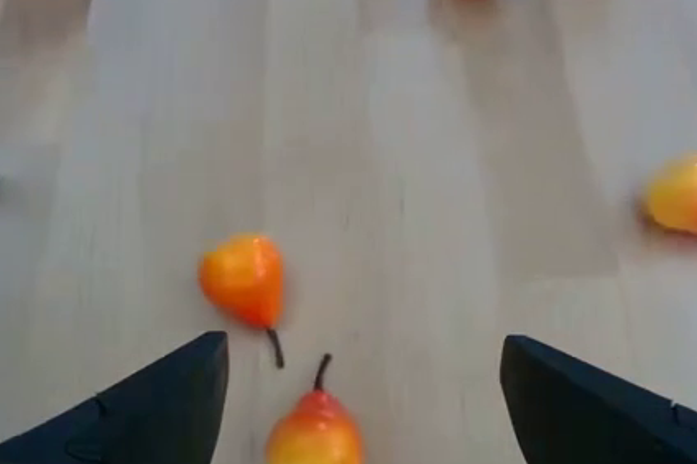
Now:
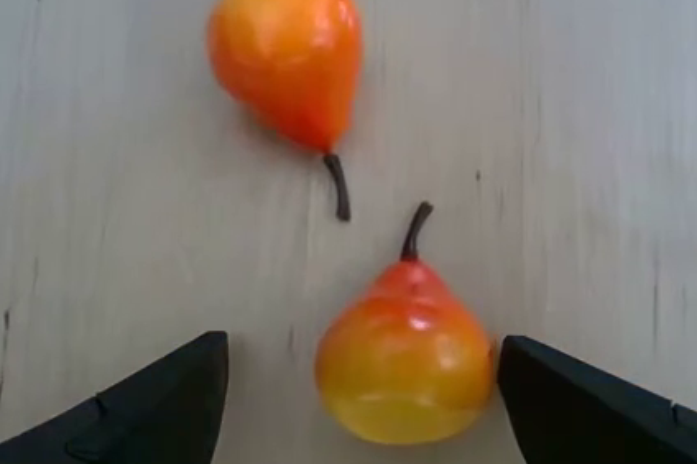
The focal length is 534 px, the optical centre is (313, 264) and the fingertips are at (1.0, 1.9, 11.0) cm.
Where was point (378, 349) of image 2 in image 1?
[301, 442]
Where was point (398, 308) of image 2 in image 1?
[312, 417]
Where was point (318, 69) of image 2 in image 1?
[260, 288]
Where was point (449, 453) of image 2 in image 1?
out of view
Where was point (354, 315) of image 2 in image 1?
[286, 422]
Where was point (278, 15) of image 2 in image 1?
[237, 262]
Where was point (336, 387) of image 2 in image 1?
out of view
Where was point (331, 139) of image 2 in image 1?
[270, 322]
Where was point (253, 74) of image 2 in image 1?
[224, 291]
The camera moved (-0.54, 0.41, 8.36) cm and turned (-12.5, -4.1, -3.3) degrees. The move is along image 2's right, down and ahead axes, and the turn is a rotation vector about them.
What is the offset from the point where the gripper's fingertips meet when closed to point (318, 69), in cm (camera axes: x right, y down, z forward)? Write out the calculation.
Match in image 1: (260, 288)
Lens distortion: small
Corrected for the turn = (260, 288) rotated by (12.5, 4.1, 3.3) degrees = (300, 169)
Shift in y = 169 − 69 = 100 px
Pixels from centre = 169 − 264 = -95 px
Depth = (focal length × move down − pixels from centre × move ahead) / shift = (534 × 0.41 − (-95) × 8.36) / 100 = (218.94 − (-794.2)) / 100 = 1013.14 / 100 = 10.1 cm
Right of the camera = (x − centre x) × depth / focal length = (318 − 313) × 10.1 / 534 = 0.1 cm
Down from the camera = (y − centre y) × depth / focal length = (69 − 264) × 10.1 / 534 = -3.7 cm
Offset = (right, down, depth) − fingertips = (0.1, -3.7, 10.1) − (1.0, 1.9, 11.0) = (-0.9, -5.6, -0.9) cm
If I closed now, would that point be between the fingertips? no
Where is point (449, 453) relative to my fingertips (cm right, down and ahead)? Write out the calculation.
Match in image 1: out of view, so can't triangulate
Depth by eye ≈ 10.7 cm
Right of the camera = (x − centre x) × depth / focal length = (449 − 313) × 10.7 / 534 = 2.7 cm
Down from the camera = (y − centre y) × depth / focal length = (453 − 264) × 10.7 / 534 = 3.8 cm
Offset = (right, down, depth) − fingertips = (2.7, 3.8, 10.7) − (1.0, 1.9, 11.0) = (1.7, 1.9, -0.3) cm
If I closed now, would that point be between the fingertips? maybe
